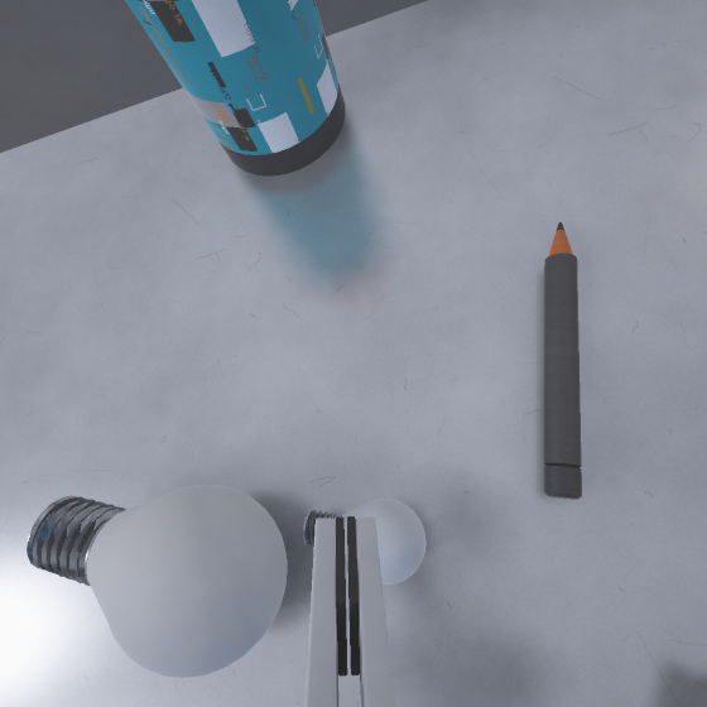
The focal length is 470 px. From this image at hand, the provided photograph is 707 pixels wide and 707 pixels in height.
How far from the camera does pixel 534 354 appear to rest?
17.9 centimetres

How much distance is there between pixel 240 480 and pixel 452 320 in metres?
0.107

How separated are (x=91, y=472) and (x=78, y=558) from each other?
61 mm

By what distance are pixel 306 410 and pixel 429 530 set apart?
6.6 centimetres

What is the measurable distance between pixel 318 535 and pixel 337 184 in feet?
0.557

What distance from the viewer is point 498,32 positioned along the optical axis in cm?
23.3

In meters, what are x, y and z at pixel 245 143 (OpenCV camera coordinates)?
(-0.049, -0.096, 0.215)

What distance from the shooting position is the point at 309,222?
0.221m

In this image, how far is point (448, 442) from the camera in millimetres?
176

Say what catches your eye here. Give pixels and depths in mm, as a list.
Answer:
- marker (562, 373): 164 mm
- bulb (392, 535): 146 mm

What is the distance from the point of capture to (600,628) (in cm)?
14.8

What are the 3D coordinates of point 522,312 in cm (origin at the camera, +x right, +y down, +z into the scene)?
(6.6, -1.6, 18.6)

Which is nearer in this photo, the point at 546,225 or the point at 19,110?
the point at 546,225

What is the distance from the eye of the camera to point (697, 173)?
0.188 metres

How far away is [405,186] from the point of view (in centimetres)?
21.6

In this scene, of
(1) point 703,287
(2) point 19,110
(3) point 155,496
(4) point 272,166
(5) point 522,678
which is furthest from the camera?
(2) point 19,110

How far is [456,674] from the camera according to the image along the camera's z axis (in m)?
0.153

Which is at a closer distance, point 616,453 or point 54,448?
point 616,453
